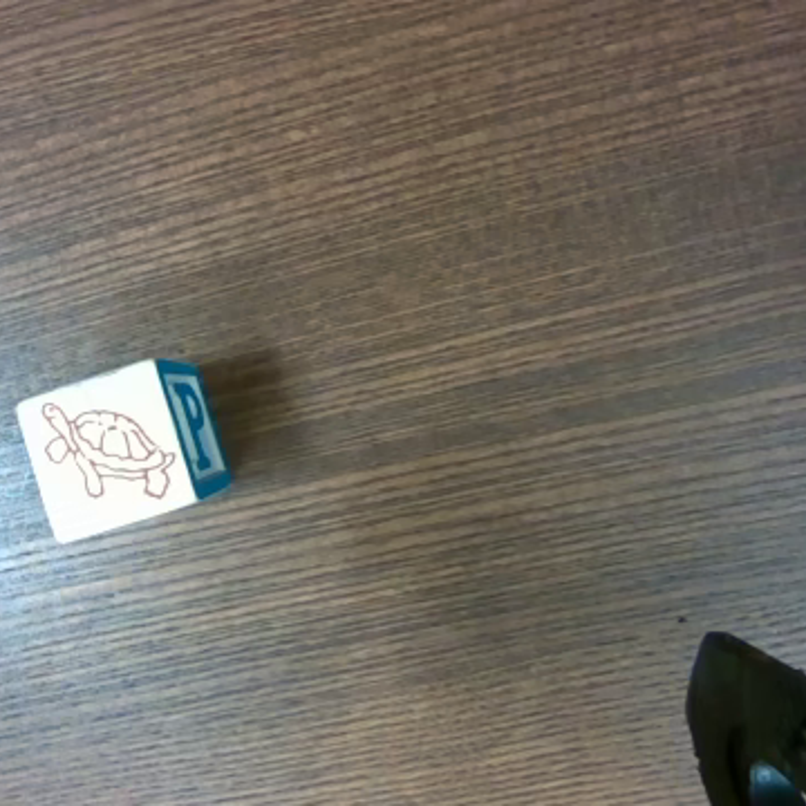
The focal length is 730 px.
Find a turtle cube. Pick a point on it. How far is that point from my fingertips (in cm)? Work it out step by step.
Where the fingertips would meet: at (338, 667), depth ≈ 9.5 cm
Turtle cube: at (119, 428), depth ≈ 14.2 cm
Ahead = object depth - fingertip depth = 14.2 - 9.5 = 4.7 cm
Right of the fingertips ≈ -4.3 cm
Down from the fingertips ≈ -2.9 cm
Total distance = √(ahead² + right² + down²) = √(4.7² + (-4.3)² + (-2.9)²) = 7.0 cm
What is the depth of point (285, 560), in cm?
17.0
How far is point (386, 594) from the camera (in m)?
0.167
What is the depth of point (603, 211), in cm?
16.3
